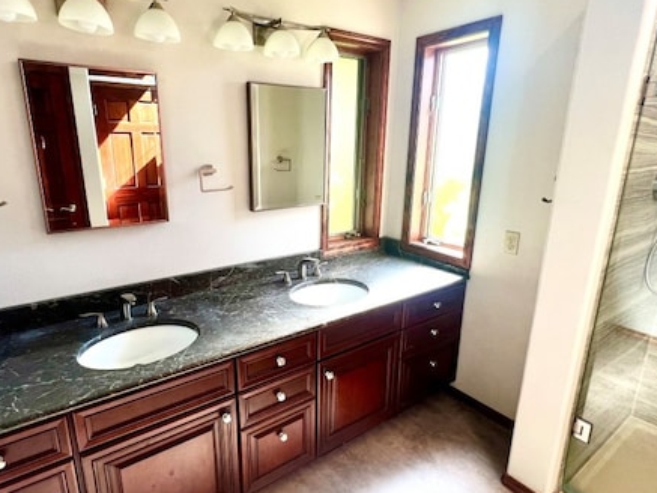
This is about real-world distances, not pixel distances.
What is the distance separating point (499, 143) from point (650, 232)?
29.1 inches

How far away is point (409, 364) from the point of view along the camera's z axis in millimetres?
2108

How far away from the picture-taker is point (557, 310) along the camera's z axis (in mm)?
1522

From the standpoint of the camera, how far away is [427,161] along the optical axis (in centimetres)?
237

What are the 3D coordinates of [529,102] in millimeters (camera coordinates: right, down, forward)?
(925, -673, 1838)

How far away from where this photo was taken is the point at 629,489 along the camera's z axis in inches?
72.3

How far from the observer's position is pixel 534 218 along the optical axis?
1.90 m

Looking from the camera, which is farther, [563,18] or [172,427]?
[563,18]

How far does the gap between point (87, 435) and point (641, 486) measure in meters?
2.36

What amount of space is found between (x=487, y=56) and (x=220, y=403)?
2.03 m

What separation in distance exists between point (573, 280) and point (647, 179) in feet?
1.77

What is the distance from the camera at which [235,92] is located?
5.71 ft

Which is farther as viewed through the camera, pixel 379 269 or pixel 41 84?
pixel 379 269

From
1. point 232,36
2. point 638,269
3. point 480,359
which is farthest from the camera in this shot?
point 480,359

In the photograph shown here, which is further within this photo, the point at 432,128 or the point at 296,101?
the point at 432,128

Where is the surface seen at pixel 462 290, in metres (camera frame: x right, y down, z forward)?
(0.75, 0.25, 2.23)

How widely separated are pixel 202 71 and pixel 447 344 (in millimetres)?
1977

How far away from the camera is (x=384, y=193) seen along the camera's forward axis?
2514 millimetres

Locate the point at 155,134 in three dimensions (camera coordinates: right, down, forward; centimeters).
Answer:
(-74, -48, 152)

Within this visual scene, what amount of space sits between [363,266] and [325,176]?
593 mm

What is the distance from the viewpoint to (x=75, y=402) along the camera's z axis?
1051mm

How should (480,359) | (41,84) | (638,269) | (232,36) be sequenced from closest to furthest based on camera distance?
(41,84), (232,36), (638,269), (480,359)

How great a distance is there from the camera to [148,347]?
4.98ft
